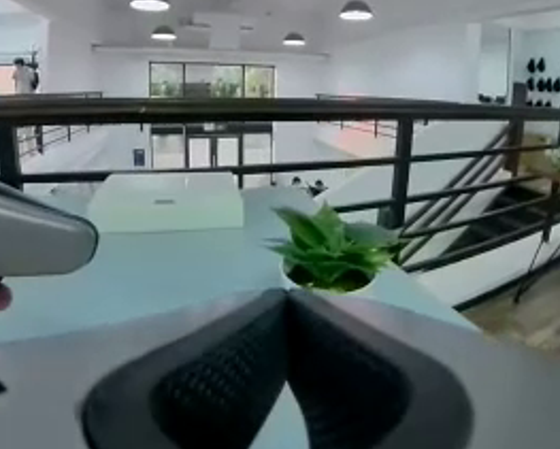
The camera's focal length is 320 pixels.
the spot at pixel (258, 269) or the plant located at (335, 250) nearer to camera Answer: The plant located at (335, 250) is closest.
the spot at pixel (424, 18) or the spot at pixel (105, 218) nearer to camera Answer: The spot at pixel (105, 218) is closest.
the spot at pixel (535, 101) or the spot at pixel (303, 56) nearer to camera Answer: The spot at pixel (535, 101) is closest.
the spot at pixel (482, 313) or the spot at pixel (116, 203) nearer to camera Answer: The spot at pixel (116, 203) is closest.
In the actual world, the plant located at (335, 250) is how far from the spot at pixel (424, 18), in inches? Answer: Straight line: 207.7 inches.
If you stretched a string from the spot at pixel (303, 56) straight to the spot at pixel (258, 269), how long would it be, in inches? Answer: They're about 298.4 inches apart.
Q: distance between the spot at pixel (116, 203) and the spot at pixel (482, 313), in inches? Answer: Around 67.5 inches, point to point.
